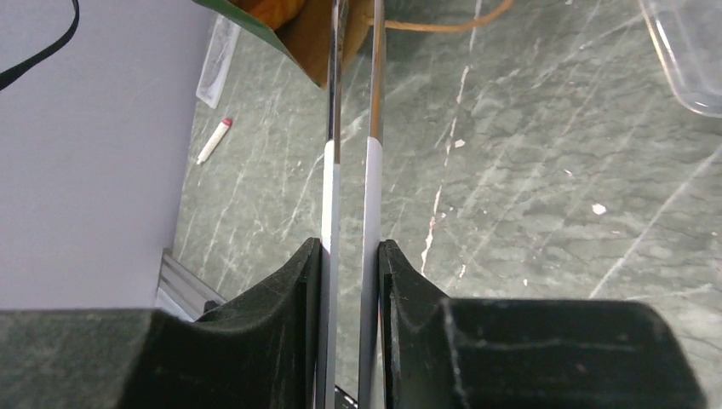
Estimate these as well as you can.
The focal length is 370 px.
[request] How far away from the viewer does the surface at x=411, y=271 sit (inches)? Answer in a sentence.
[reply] The estimated depth of the surface at x=411, y=271 from the camera is 4.2 inches.
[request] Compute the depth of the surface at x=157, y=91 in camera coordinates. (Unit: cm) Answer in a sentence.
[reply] Along the camera's viewing axis, the surface at x=157, y=91 is 60.6 centimetres out.
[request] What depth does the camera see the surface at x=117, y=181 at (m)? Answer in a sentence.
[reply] From where the picture was taken, the surface at x=117, y=181 is about 0.592 metres away.
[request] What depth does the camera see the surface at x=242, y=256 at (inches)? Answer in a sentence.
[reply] The distance between the lens and the surface at x=242, y=256 is 19.8 inches.
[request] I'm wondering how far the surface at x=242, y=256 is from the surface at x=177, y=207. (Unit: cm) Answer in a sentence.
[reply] Measured in 3D, the distance from the surface at x=177, y=207 to the surface at x=242, y=256 is 25.1 centimetres.
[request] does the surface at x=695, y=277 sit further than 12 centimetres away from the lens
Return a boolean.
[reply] true
